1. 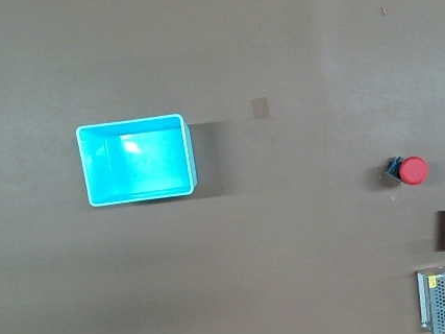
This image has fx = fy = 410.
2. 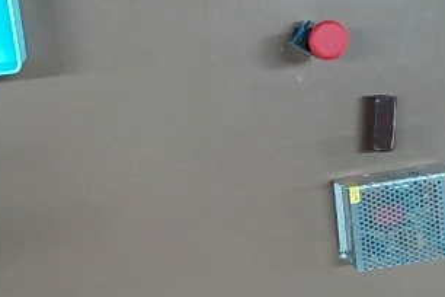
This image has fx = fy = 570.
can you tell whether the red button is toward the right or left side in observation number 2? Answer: Right.
